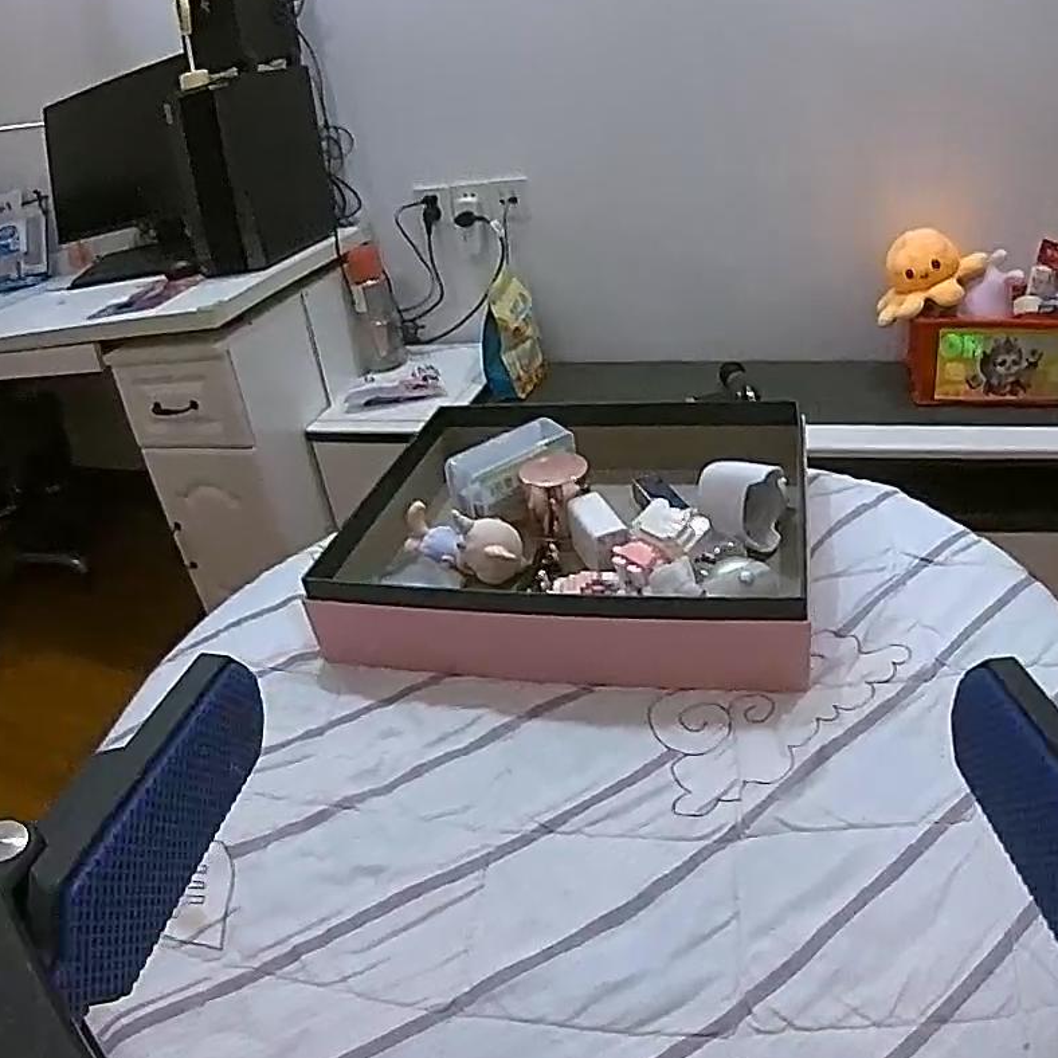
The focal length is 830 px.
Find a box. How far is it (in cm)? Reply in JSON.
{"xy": [501, 634], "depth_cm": 42.5}
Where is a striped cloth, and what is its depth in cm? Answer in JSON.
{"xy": [501, 967], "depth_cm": 27.6}
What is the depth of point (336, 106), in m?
1.589
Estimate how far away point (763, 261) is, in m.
1.537
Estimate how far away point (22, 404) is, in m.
1.744
